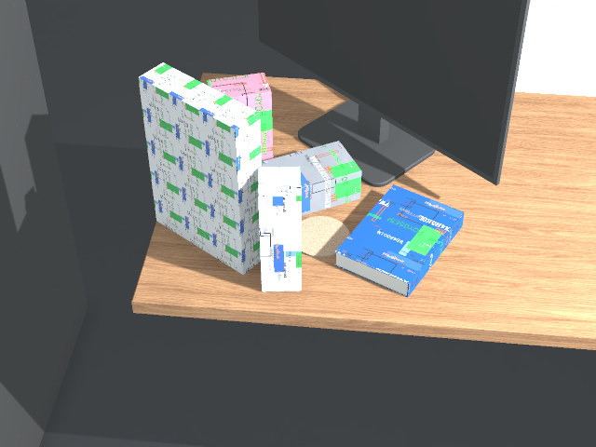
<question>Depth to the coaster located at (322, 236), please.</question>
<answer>1.74 meters.</answer>
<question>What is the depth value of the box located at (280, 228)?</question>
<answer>1.56 meters.</answer>
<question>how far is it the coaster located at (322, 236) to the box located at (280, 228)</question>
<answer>0.19 meters.</answer>
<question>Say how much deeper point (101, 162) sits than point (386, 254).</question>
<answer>1.41 meters.</answer>
